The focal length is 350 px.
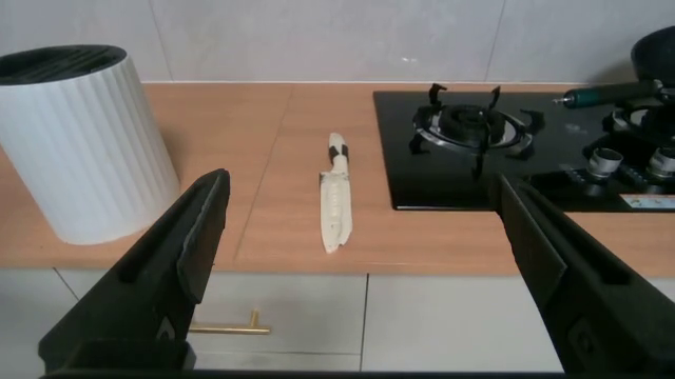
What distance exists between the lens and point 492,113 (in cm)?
65.2

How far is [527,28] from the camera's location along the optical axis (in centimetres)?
81.1

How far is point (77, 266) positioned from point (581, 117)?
89.2 cm

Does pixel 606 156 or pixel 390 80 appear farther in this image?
pixel 390 80

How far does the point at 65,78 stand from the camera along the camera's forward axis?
0.345m

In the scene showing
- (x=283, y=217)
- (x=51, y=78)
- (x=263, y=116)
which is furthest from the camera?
(x=263, y=116)

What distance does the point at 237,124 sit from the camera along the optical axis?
68.1cm

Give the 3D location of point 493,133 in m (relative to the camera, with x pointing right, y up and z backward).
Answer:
(0.274, 0.097, -0.603)

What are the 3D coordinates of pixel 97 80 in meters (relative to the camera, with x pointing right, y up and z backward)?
(-0.257, 0.116, -0.367)

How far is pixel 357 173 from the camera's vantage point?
21.52 inches

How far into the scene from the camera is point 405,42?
2.715 ft

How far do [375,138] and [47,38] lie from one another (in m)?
0.836

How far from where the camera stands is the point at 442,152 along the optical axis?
1.913 ft

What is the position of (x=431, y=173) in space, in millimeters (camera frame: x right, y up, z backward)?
(148, 24, -538)

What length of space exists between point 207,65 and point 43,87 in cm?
57.5

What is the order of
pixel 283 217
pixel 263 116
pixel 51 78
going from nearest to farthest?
pixel 51 78 < pixel 283 217 < pixel 263 116

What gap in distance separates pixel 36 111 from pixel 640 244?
696 millimetres

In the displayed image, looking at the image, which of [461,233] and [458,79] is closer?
[461,233]

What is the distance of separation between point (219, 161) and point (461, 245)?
40.1cm

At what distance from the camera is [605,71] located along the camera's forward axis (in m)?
0.877

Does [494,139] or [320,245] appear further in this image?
[494,139]

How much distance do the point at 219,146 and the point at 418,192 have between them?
358mm

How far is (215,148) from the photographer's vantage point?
2.012 feet
